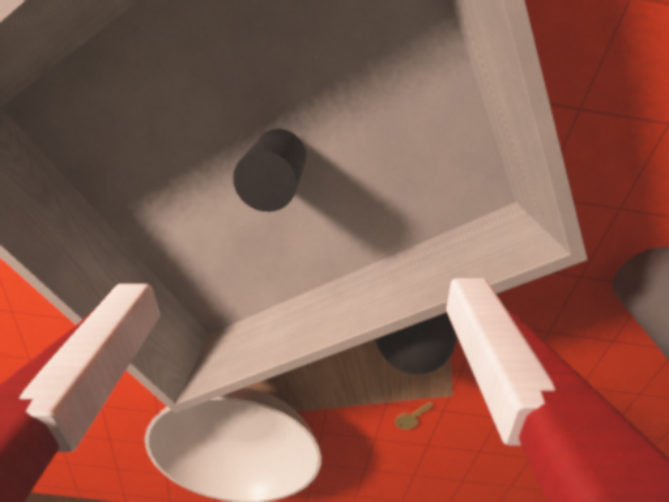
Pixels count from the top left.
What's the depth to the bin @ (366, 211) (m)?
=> 0.242
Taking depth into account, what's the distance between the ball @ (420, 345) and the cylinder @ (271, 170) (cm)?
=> 13.9
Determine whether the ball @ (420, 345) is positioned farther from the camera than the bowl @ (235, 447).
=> No.
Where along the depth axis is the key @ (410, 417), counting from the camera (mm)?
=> 344
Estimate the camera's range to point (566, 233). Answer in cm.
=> 17.2
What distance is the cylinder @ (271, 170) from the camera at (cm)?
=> 17.8
